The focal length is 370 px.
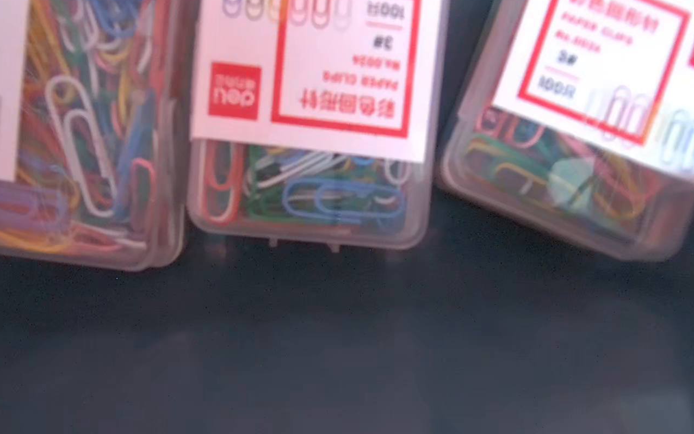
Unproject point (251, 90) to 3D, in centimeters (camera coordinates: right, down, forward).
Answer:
(-2.2, -2.6, 8.0)

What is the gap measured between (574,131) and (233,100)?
0.269ft

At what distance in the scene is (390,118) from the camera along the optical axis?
8.6cm

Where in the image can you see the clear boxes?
(311, 77)

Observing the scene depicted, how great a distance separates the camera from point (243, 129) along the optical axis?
0.263ft

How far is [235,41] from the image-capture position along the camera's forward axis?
0.079 m

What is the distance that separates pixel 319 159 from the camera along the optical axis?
0.084 m

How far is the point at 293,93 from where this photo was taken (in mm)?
82

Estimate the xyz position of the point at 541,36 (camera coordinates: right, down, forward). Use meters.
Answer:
(0.045, -0.040, 0.096)

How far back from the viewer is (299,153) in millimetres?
83

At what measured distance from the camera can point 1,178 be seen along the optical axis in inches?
2.85

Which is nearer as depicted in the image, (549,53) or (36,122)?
(36,122)

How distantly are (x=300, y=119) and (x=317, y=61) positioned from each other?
1.3 centimetres

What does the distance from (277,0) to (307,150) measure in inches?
1.23

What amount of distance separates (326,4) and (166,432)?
0.125 m

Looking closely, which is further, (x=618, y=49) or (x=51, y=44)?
(x=618, y=49)

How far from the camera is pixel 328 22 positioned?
0.273 feet
